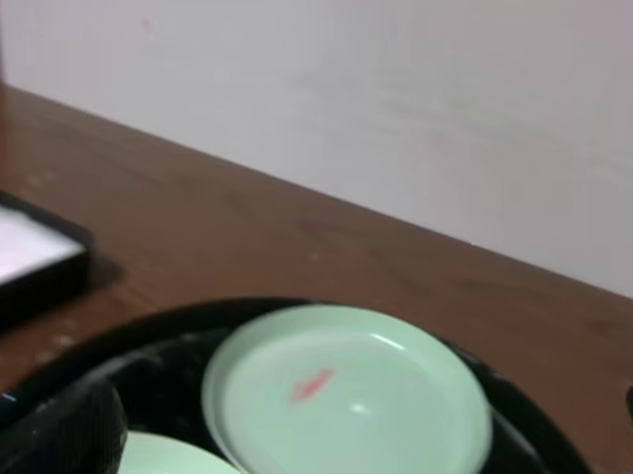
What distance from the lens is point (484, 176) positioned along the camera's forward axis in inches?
23.23

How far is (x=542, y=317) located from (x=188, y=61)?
1.891 feet

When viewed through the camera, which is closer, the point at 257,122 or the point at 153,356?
the point at 153,356

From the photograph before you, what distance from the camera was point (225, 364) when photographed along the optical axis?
1.213 ft

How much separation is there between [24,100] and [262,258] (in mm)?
616

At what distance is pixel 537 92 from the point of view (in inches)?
20.95

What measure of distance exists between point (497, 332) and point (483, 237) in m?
0.175

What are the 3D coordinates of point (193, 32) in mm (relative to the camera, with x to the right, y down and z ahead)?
(-168, -282, 727)

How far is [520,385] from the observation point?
40.7cm

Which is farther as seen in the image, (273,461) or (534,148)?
(534,148)

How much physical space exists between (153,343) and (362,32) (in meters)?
0.420

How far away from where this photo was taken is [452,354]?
38.9 centimetres

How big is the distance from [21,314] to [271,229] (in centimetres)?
26.1

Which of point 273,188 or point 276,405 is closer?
point 276,405

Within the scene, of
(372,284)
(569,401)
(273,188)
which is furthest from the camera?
(273,188)

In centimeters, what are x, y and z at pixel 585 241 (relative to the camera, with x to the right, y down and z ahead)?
(30.7, 0.5, 56.5)

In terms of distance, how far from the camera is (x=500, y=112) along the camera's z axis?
1.827ft

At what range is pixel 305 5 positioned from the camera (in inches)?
24.77

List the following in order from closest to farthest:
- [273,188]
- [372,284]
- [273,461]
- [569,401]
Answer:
[273,461] → [569,401] → [372,284] → [273,188]

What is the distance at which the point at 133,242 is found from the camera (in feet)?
1.732

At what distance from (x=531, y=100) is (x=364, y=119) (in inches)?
7.83

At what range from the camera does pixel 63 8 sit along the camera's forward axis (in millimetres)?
842

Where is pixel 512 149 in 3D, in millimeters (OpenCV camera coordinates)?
(220, -98, 565)
